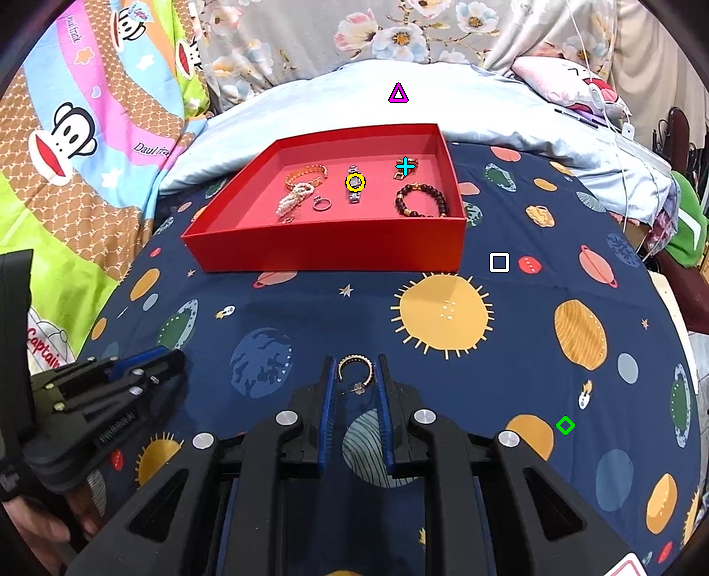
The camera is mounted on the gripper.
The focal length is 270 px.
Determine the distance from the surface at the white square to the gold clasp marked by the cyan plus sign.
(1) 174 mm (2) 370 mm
1
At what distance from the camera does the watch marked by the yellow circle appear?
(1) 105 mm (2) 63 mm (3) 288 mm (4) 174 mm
3
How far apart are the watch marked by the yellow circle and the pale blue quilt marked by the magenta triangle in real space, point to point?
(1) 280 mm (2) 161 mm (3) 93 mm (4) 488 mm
4
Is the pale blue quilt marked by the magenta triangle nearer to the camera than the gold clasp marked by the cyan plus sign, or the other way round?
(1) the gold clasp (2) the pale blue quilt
1
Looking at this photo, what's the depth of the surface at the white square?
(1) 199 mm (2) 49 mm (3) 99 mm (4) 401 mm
1
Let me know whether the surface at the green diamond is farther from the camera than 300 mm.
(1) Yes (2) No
2
